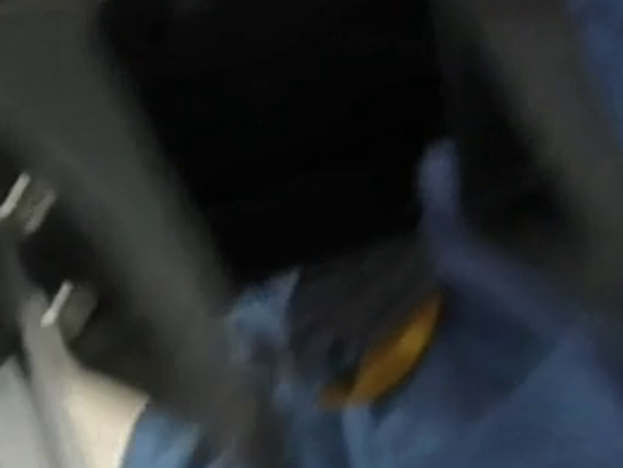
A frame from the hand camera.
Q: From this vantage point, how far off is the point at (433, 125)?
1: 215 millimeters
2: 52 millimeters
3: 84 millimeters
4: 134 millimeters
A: 1: 215 millimeters
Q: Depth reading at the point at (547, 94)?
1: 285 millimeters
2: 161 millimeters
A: 2: 161 millimeters
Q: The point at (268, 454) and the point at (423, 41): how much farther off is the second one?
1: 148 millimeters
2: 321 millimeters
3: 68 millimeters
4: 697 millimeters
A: 3: 68 millimeters
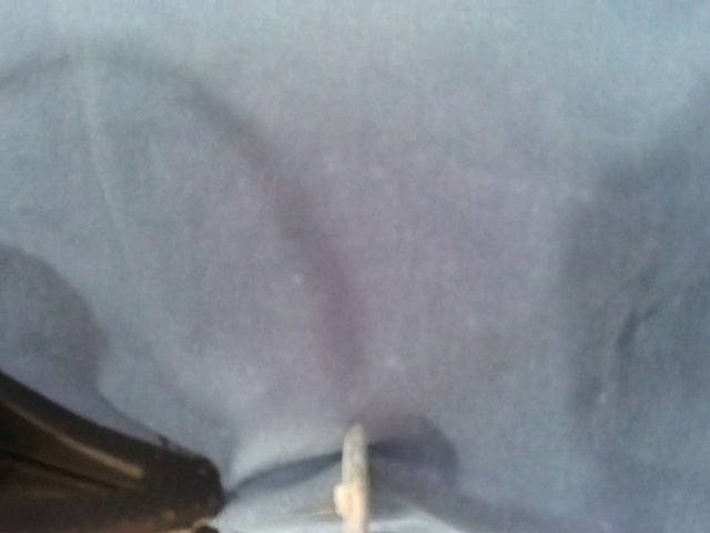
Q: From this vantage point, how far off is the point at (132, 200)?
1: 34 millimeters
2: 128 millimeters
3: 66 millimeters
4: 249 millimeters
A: 2: 128 millimeters
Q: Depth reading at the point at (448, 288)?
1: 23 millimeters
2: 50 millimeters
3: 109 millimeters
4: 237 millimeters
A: 3: 109 millimeters
